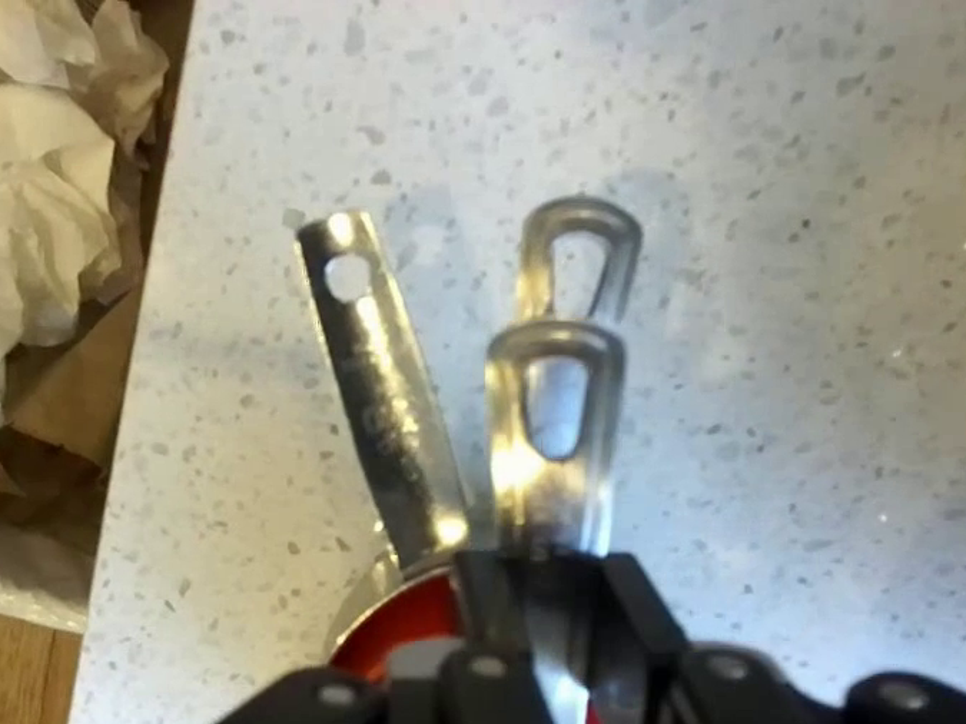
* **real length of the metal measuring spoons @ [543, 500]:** 38 mm
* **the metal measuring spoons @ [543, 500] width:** 21 mm
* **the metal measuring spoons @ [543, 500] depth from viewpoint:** 179 mm
